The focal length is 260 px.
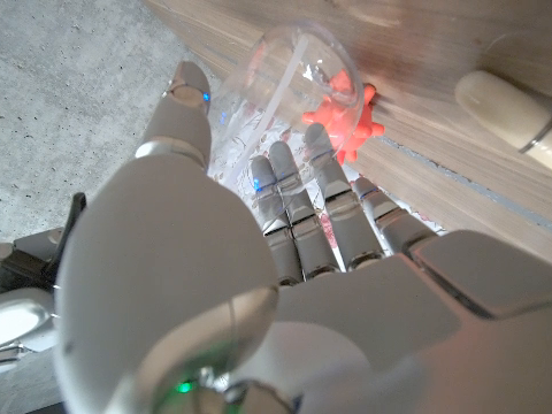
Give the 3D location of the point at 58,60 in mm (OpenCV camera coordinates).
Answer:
(-498, -307, 579)

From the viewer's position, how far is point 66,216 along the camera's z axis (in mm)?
765

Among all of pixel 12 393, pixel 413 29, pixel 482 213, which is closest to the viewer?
pixel 413 29

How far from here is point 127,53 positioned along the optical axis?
651 mm

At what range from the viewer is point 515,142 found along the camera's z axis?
120mm

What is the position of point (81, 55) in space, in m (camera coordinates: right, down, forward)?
(-0.461, -0.327, 0.600)

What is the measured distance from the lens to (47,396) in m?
1.096

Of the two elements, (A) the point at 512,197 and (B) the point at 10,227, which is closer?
(A) the point at 512,197

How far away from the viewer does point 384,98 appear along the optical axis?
8.44 inches

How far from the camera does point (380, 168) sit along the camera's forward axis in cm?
41.5

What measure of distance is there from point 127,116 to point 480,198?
814 millimetres

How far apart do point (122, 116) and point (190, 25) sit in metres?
0.378

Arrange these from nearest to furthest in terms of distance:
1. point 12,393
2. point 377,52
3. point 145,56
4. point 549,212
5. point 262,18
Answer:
point 377,52 < point 549,212 < point 262,18 < point 145,56 < point 12,393

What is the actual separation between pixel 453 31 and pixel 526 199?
14.9 cm

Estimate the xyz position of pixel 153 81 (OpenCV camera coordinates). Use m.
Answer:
(-0.346, -0.325, 0.720)

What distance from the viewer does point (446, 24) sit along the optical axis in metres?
0.120

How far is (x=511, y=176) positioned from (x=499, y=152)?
0.028 m

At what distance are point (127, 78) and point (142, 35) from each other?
0.353 ft

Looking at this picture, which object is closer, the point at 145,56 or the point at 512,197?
the point at 512,197

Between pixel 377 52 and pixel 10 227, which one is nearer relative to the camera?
pixel 377 52

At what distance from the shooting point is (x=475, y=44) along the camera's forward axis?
11.8cm

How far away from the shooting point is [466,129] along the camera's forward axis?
0.574ft

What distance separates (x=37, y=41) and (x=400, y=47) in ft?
2.445
